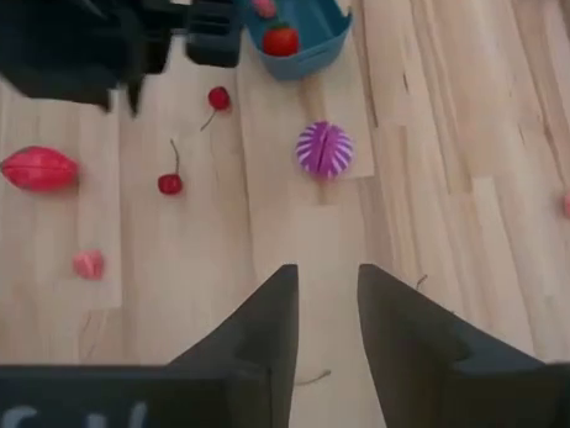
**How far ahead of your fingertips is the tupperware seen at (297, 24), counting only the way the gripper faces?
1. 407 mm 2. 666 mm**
1. 407 mm

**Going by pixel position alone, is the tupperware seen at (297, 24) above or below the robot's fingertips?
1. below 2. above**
2. above

